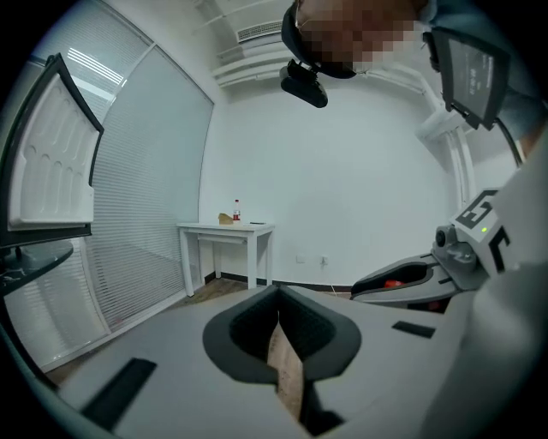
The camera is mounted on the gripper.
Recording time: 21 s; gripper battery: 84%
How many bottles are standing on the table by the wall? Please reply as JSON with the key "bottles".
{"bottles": 1}
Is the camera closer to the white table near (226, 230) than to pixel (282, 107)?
Yes.
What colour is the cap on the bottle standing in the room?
The bottle's cap is red.
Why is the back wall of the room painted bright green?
It isn't green; the wall is white.
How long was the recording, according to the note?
The recording time was 21 s.
